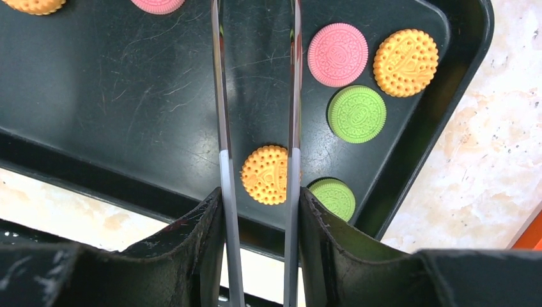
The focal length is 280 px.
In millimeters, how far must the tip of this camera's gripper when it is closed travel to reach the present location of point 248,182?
73

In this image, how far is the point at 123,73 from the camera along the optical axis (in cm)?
20.4

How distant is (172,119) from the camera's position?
21.5 centimetres

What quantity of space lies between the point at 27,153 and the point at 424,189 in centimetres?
32.5

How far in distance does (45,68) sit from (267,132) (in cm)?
17.0

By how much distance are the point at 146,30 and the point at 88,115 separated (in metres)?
0.08

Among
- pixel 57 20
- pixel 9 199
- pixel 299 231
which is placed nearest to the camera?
pixel 299 231

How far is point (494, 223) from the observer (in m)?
0.26

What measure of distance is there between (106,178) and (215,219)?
0.16m

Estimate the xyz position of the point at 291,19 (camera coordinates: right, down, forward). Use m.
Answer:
(0.015, -0.098, 0.198)

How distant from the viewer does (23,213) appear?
0.23 meters

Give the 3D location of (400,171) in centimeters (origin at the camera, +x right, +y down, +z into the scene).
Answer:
(10.4, 1.3, 22.2)

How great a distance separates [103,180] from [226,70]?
5.03 inches

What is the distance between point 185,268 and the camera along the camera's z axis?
0.06 meters

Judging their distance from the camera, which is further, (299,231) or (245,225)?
(245,225)

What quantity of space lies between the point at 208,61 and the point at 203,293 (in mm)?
170

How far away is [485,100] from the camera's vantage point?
0.23 metres

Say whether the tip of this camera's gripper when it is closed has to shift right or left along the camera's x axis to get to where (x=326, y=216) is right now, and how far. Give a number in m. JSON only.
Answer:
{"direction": "right", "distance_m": 0.024}

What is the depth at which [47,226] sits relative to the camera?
23.3 centimetres

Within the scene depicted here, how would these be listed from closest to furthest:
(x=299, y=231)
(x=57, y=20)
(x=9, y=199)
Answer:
1. (x=299, y=231)
2. (x=57, y=20)
3. (x=9, y=199)

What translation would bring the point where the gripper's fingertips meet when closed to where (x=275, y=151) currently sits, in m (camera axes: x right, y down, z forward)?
(0.007, -0.024, 0.066)

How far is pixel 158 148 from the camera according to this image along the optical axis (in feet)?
0.72

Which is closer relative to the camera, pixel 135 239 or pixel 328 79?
pixel 328 79

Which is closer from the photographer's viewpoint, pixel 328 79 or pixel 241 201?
pixel 328 79

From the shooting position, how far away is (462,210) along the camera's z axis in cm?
25.2

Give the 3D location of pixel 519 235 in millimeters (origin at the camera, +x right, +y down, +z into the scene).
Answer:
(239, 77, 263)

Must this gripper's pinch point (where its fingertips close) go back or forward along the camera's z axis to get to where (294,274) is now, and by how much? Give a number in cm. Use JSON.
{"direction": "back", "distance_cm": 2.1}
